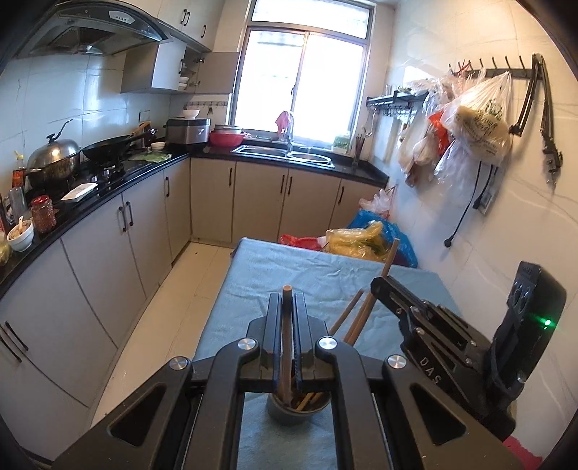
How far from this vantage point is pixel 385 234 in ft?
3.356

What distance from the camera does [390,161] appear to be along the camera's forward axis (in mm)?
1407

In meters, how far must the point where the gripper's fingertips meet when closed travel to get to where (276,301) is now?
0.022

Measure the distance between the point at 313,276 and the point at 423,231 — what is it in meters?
0.738

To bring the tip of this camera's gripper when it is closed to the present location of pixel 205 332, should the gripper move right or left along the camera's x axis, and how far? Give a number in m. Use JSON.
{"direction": "left", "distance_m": 0.154}

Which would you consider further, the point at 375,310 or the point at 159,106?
the point at 159,106

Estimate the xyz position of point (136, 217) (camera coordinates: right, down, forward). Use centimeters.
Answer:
(-76.4, -12.7, 93.5)

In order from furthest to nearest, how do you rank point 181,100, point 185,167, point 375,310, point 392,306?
point 181,100 > point 185,167 > point 375,310 > point 392,306

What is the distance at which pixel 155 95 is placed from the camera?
4.429ft

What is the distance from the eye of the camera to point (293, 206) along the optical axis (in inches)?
62.65

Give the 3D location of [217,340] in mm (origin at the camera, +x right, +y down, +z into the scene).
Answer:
(-128, 180, 365)

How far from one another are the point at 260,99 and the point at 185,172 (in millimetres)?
1030

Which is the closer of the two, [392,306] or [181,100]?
[392,306]

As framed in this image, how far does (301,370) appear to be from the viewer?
67 millimetres

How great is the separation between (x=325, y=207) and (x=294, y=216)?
0.770 feet

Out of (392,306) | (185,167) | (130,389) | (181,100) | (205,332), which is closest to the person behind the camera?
(392,306)

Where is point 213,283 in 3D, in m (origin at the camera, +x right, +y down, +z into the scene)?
(-0.504, 0.284, 1.447)

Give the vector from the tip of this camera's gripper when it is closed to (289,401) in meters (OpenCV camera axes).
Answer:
(0.003, 0.157, 0.088)

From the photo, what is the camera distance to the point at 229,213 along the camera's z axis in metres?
1.650

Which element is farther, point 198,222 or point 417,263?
point 198,222

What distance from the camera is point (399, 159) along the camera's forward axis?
1097mm

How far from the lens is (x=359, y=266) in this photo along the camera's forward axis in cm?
65.1

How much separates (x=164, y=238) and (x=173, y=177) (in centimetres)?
39.8

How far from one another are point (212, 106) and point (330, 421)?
2.211 m

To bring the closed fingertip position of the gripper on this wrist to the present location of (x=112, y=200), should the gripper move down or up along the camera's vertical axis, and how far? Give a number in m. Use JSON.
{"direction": "up", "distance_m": 0.213}

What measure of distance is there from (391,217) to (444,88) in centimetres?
89.8

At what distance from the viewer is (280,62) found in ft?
5.126
